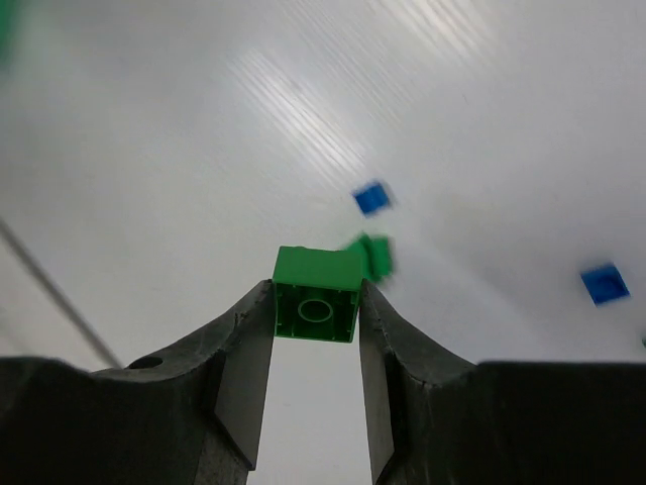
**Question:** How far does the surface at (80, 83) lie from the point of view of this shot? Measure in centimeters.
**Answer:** 30.5

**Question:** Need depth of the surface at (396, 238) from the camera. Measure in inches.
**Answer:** 9.5

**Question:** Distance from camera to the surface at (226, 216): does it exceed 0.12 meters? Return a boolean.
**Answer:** true

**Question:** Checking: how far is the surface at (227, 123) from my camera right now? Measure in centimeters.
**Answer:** 26.3

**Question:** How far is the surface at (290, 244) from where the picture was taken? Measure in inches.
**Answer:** 10.7

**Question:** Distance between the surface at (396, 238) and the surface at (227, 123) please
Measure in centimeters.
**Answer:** 13.5

